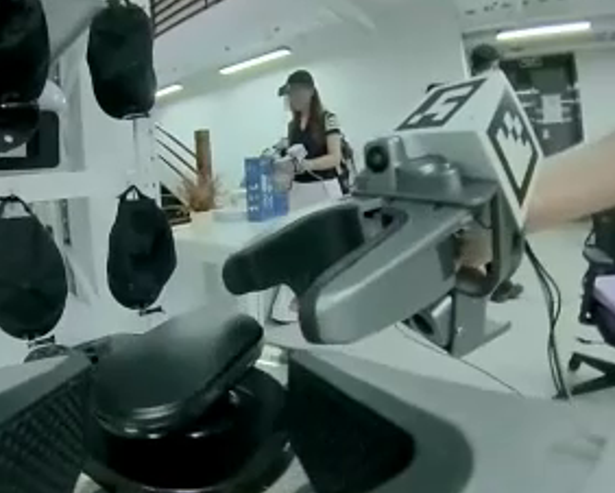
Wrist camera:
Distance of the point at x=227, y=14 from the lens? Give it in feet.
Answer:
11 feet.
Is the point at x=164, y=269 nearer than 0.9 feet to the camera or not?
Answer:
Nope.
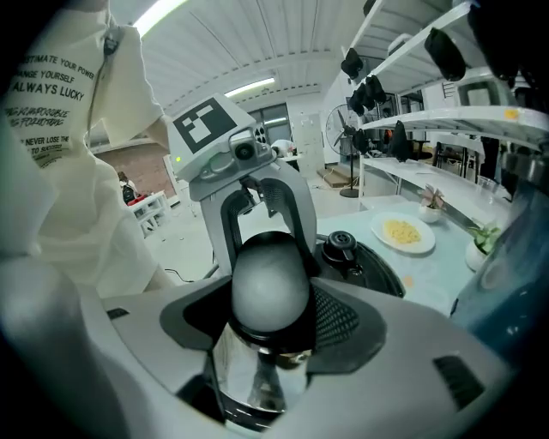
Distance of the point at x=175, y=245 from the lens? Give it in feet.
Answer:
6 feet.
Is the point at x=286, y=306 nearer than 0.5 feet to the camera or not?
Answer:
Yep.
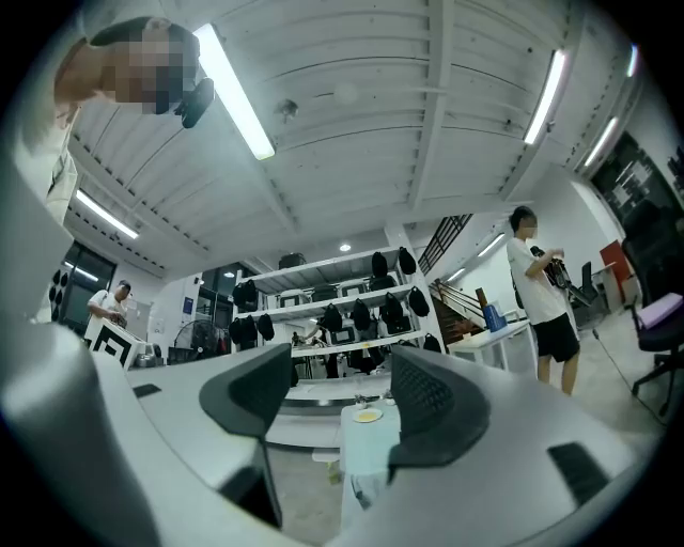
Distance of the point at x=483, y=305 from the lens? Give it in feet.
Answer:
11 feet.
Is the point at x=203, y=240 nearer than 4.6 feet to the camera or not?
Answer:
Nope.
